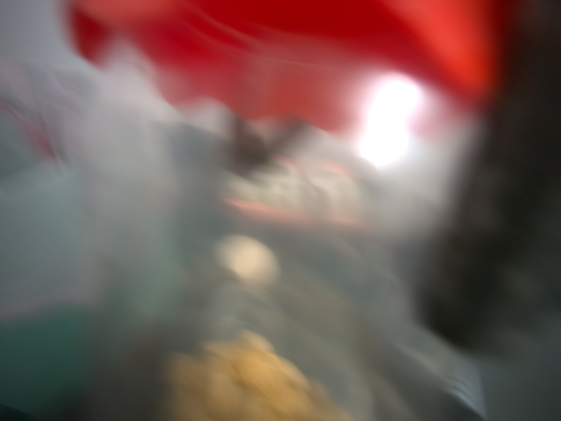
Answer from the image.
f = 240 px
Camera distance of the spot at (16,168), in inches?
Approximately 8.9 inches.
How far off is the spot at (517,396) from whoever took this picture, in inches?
Approximately 13.3 inches.
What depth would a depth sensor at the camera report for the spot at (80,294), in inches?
Approximately 5.3 inches.
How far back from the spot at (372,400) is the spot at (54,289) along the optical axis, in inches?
Approximately 1.6 inches.
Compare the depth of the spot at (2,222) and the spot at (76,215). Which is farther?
The spot at (76,215).
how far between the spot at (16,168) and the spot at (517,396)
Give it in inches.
Approximately 25.6 inches.
